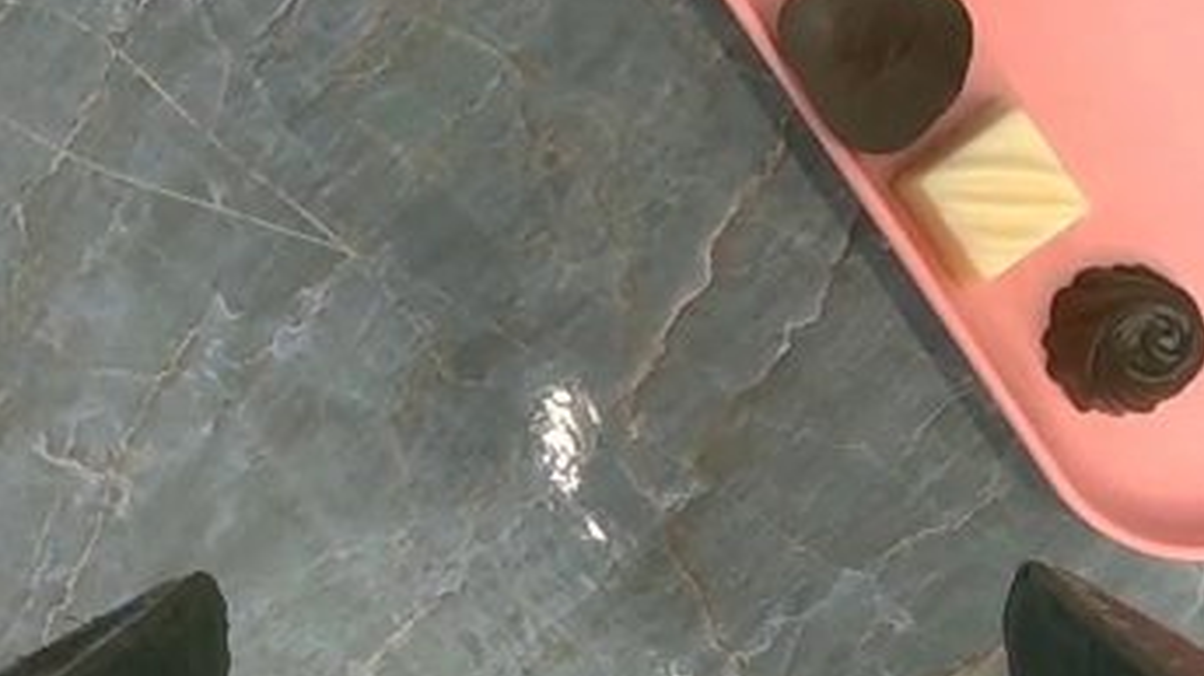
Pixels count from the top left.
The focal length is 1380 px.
**Question:** Suppose the picture is reflected across a vertical line. Would the dark swirl at (1125, 338) then sit to the right or left of the dark chocolate at (876, 43)?
1: left
2: right
**Answer:** 1

**Question:** If you cut the photo vertically between the dark swirl at (1125, 338) and the dark chocolate at (876, 43), would the dark chocolate at (876, 43) be on the left-hand piece?
1: no
2: yes
**Answer:** 2

